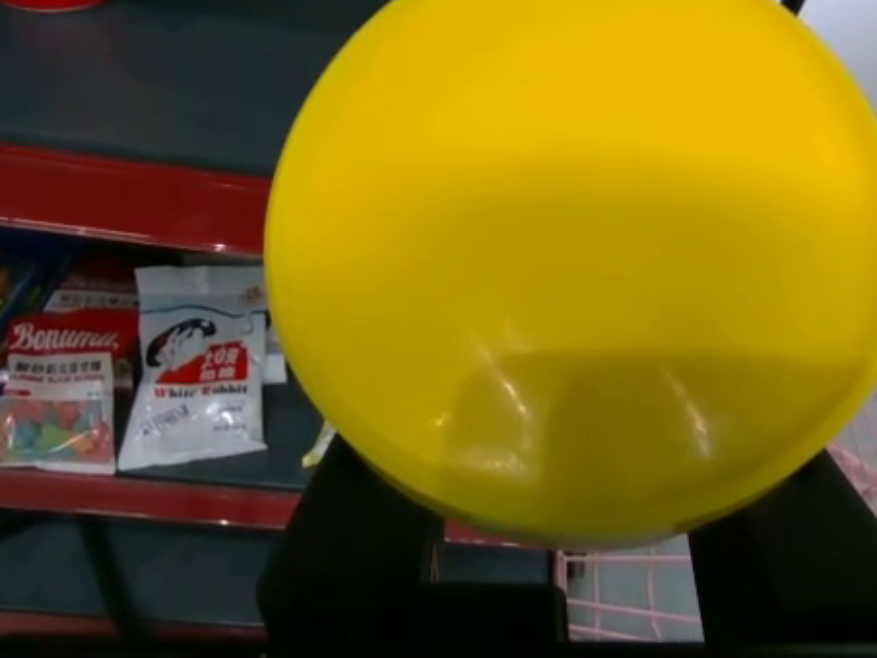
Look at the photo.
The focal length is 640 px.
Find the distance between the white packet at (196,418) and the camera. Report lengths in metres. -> approximately 0.646 m
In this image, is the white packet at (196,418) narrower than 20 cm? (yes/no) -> yes
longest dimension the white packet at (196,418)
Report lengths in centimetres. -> approximately 21.2 cm
